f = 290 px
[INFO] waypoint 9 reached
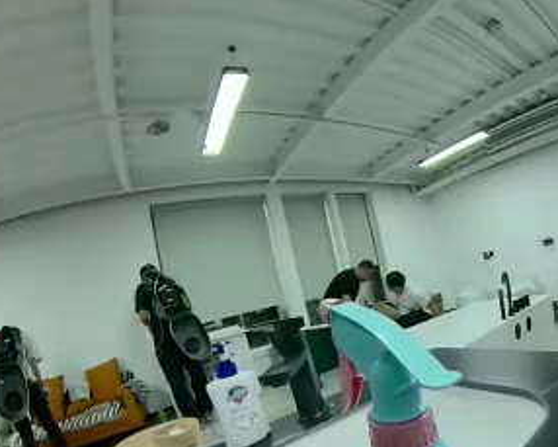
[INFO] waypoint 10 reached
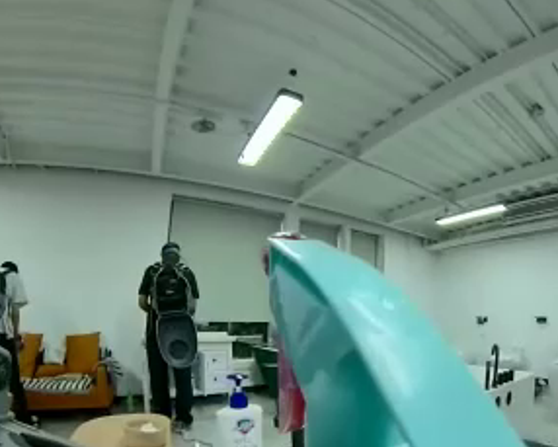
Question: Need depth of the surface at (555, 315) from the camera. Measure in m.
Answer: Around 2.77 m.

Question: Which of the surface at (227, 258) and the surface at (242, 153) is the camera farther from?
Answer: The surface at (227, 258) is further.

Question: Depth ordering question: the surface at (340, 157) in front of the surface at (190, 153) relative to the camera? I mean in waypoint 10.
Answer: Yes.

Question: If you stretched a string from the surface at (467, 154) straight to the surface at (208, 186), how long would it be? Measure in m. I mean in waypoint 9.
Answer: Just about 3.88 m.

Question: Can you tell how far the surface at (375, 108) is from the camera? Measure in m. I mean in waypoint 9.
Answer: Maybe 3.30 m.

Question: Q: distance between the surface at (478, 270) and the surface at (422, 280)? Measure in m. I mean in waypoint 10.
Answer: Approximately 1.06 m.

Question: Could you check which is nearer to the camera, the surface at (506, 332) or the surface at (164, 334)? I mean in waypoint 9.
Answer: Going with the surface at (506, 332).

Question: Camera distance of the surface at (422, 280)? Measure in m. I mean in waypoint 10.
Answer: It's about 4.84 m away.

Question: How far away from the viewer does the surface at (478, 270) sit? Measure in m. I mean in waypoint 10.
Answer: About 4.17 m.

